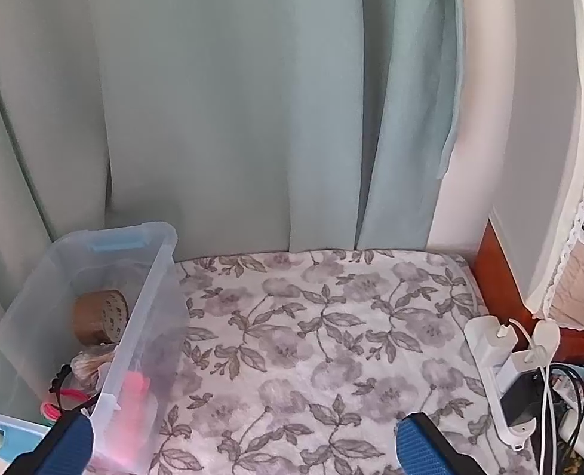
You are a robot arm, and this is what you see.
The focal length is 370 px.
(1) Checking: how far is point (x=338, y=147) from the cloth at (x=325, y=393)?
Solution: around 31.3 cm
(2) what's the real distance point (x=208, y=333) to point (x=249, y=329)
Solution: around 6.2 cm
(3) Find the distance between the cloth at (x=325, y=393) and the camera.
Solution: around 42.8 cm
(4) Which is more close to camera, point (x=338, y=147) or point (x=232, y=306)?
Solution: point (x=338, y=147)
